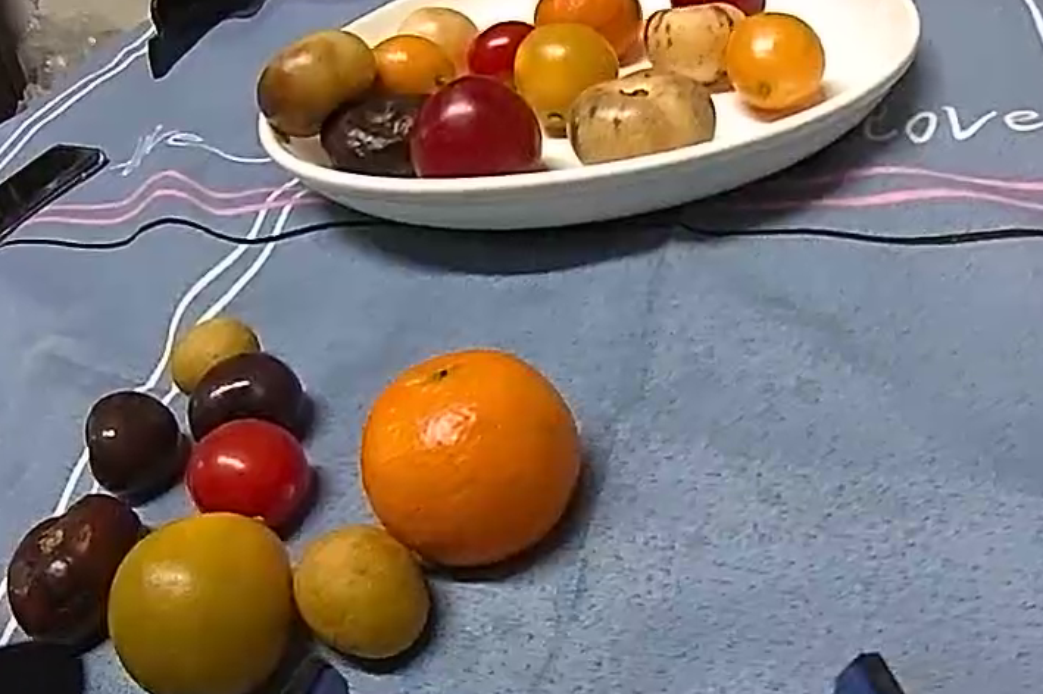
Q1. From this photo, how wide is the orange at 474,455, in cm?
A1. 4.3 centimeters

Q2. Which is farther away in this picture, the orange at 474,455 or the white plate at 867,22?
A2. the white plate

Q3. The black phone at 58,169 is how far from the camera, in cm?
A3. 43.1 centimeters

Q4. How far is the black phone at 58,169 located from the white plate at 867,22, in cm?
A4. 42.7 centimeters

